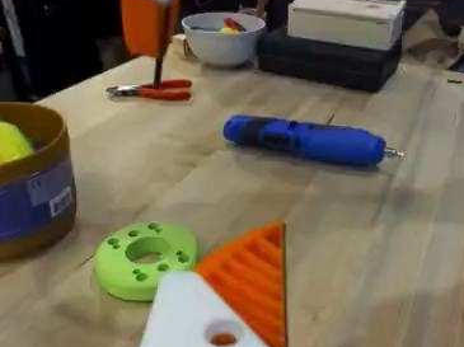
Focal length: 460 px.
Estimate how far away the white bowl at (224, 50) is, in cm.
80.8
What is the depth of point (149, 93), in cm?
73.1
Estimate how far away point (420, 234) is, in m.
0.47
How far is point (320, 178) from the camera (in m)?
0.55
